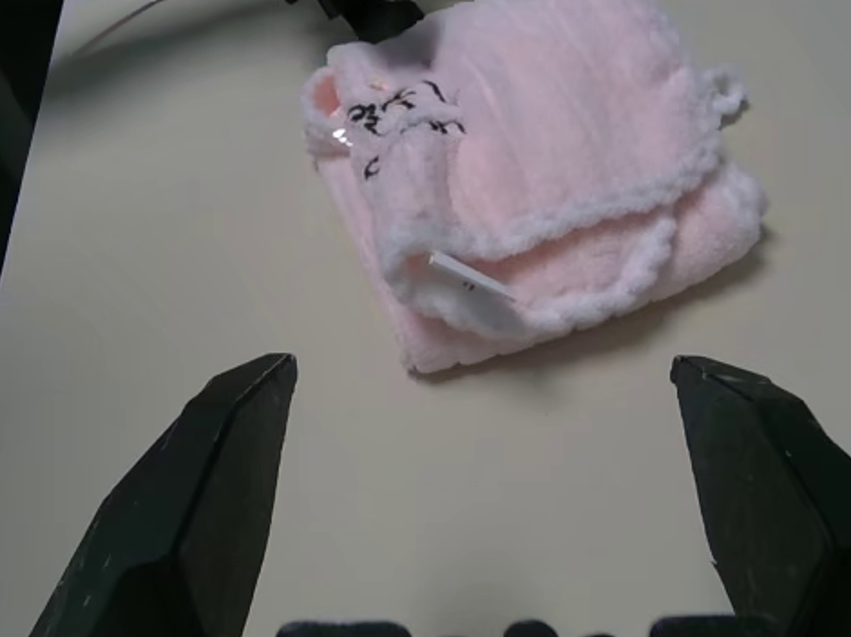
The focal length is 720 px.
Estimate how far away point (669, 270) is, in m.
0.231
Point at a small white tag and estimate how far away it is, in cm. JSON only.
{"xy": [475, 279], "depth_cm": 19.9}
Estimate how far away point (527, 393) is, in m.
0.223
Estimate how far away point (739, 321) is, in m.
0.227
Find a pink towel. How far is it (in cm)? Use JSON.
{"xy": [531, 138], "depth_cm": 23.4}
